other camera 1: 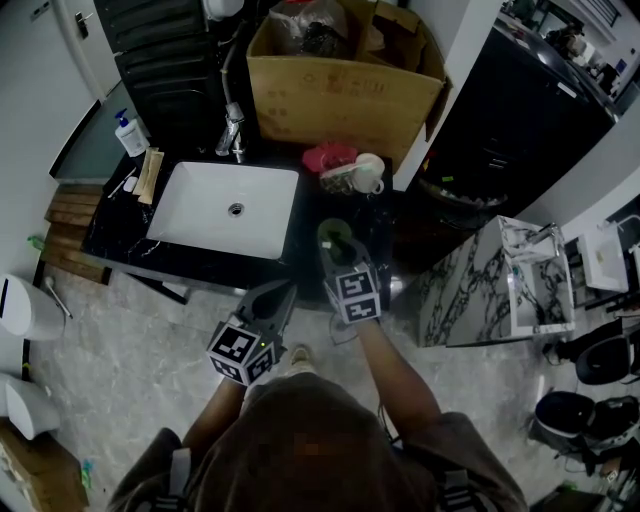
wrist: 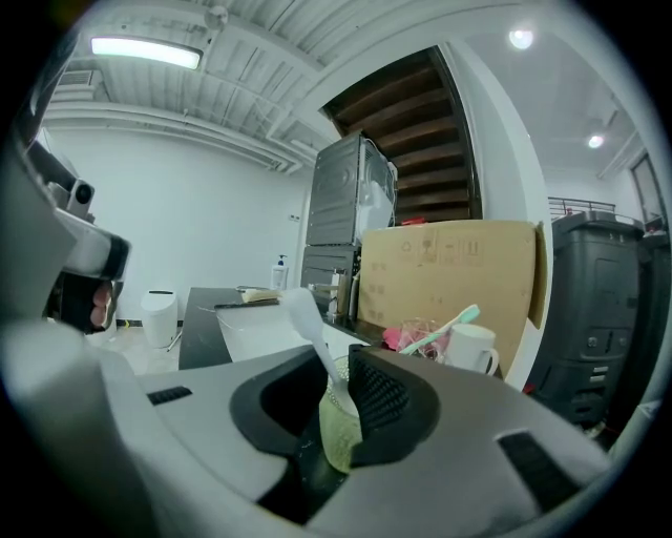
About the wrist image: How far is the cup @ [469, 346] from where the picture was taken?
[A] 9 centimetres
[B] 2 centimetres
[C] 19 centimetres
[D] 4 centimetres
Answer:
C
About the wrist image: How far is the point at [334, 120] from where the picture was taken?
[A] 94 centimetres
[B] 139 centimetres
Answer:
B
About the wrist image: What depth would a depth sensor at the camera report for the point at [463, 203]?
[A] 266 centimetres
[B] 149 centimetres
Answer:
B
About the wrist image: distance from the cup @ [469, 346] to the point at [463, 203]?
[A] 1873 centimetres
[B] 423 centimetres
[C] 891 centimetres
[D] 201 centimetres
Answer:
D
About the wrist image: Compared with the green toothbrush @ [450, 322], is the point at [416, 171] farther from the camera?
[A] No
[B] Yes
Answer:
B
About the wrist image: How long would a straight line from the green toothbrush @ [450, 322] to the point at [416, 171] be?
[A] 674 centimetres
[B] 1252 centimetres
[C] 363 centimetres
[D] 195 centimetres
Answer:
D
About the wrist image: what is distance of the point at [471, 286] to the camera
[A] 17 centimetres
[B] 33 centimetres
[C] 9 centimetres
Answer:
B
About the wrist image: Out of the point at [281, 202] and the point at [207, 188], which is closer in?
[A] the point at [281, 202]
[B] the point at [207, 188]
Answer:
B
